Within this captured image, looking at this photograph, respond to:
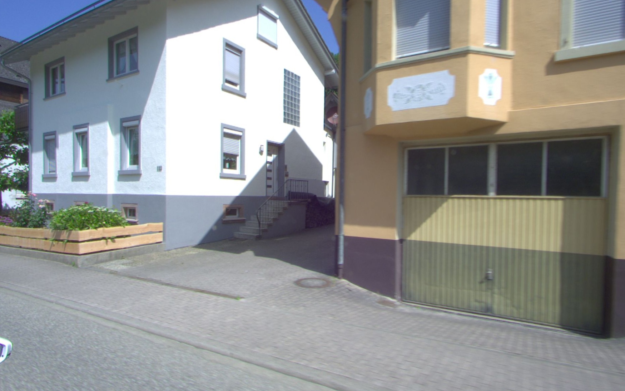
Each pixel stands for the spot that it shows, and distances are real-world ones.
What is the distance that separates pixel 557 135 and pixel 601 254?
1815 millimetres

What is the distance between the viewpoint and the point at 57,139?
14.5 m

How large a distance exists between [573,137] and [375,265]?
12.3 ft

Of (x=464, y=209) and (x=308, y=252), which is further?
(x=308, y=252)

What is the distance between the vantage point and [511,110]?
547 centimetres

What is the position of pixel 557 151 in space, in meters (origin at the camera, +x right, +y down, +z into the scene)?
(3.79, -0.65, 5.34)

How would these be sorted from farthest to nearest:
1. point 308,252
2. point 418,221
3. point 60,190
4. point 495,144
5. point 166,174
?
point 60,190 > point 166,174 > point 308,252 > point 418,221 > point 495,144

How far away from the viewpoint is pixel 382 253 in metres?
6.59

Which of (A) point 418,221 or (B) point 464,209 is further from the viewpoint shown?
(A) point 418,221

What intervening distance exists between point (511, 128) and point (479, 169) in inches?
32.4

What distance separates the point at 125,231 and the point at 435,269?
801 cm

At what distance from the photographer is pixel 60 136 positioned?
14247 mm

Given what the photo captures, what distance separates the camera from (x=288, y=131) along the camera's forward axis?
15584mm

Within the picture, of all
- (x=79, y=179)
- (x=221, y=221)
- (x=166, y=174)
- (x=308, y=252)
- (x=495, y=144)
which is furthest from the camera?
(x=79, y=179)

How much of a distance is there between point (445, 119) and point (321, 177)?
12449mm

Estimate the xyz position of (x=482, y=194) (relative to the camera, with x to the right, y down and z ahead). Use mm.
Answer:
(2909, -17, 5922)

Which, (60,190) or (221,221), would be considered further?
(60,190)

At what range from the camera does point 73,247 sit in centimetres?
883

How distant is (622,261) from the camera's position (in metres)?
4.69

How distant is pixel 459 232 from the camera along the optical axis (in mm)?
6125

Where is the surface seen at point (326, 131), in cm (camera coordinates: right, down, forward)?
(77, -333, 1912)

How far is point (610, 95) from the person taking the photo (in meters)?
4.84

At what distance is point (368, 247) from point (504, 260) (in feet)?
7.64
